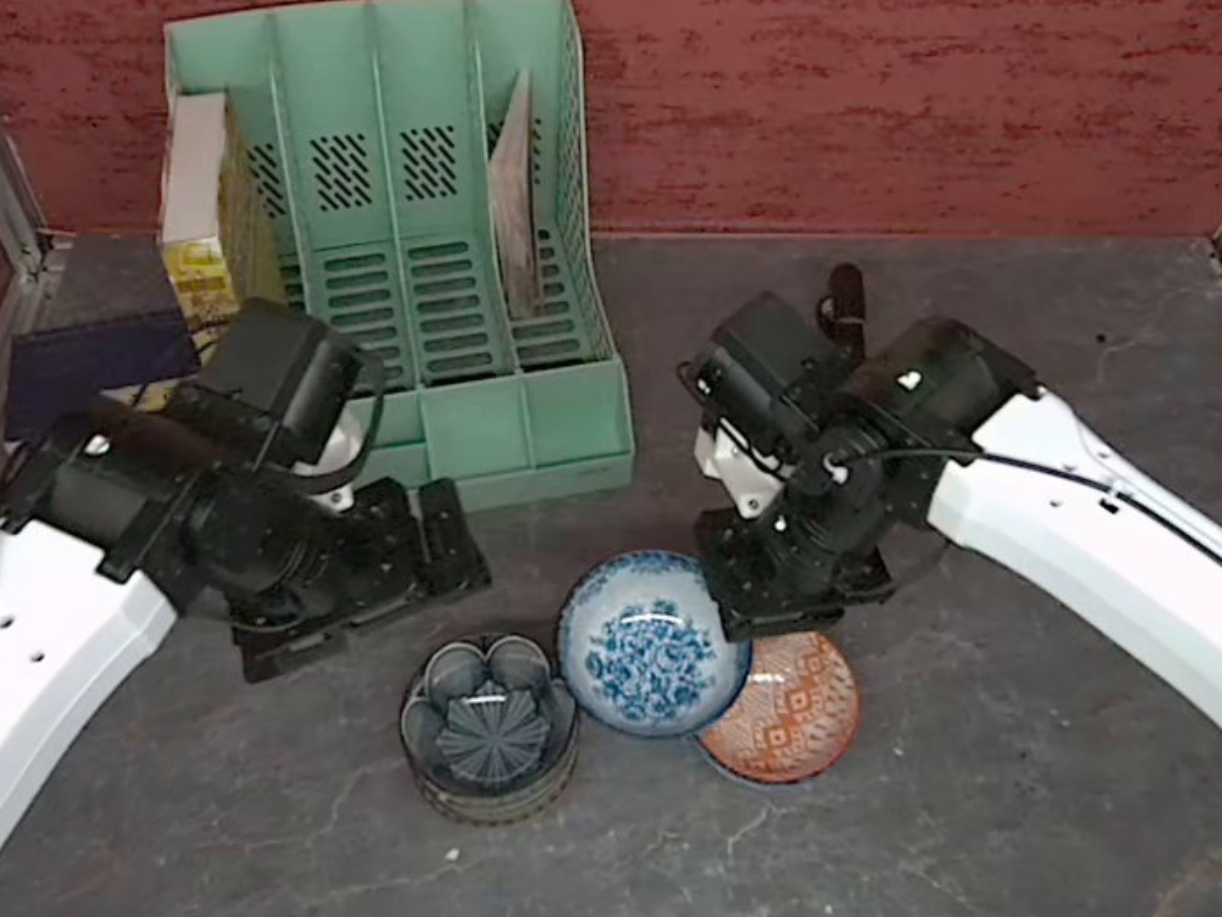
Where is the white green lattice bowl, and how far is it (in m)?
(505, 812), 0.809 m
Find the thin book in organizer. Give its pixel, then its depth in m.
(521, 216), 1.125 m
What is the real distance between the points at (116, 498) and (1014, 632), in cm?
72.8
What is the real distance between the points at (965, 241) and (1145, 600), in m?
0.798
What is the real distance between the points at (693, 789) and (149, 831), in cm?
37.8
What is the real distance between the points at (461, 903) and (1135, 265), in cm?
85.0
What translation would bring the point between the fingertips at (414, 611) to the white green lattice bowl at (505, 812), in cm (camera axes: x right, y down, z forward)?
4.8, 14.4, 7.7
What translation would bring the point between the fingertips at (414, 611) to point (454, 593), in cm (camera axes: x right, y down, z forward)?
3.3, -2.8, -9.6
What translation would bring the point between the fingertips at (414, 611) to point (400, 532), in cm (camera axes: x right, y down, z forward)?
0.5, -5.8, -9.0
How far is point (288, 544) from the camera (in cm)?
58.2
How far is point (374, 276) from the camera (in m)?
1.180
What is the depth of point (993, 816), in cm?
89.5
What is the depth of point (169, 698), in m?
0.936
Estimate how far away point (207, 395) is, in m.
0.555
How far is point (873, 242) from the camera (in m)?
1.250
